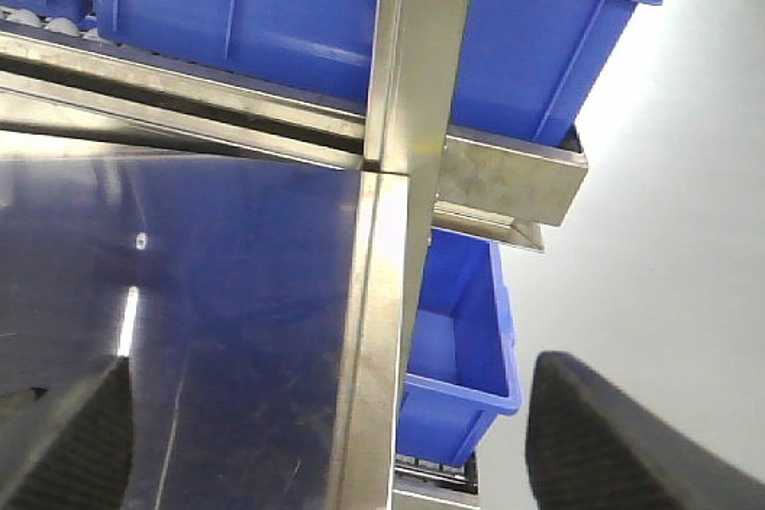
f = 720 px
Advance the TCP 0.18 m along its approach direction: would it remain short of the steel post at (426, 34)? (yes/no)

yes

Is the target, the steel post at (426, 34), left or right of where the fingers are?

Relative to the gripper, the steel post at (426, 34) is on the right.

